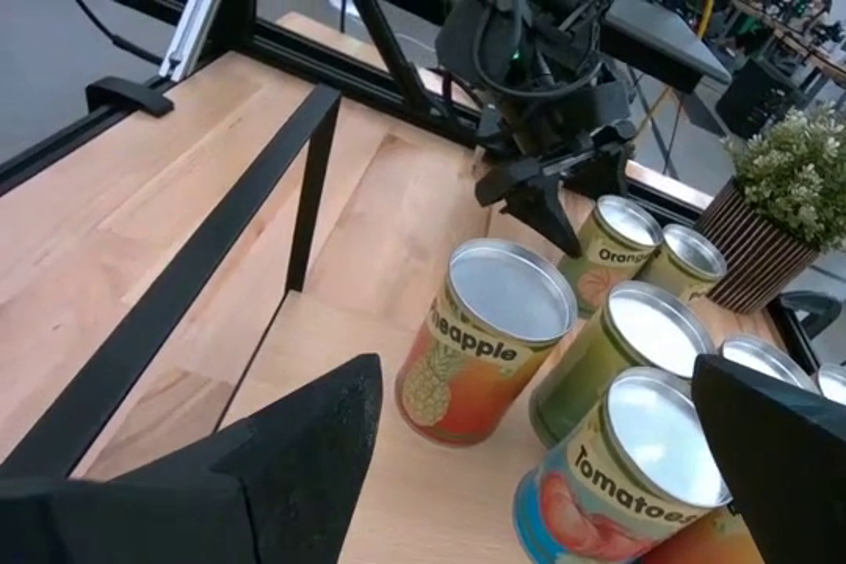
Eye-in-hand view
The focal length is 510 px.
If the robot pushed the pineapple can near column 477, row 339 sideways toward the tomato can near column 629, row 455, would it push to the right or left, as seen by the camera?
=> right
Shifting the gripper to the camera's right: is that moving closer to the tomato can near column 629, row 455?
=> yes
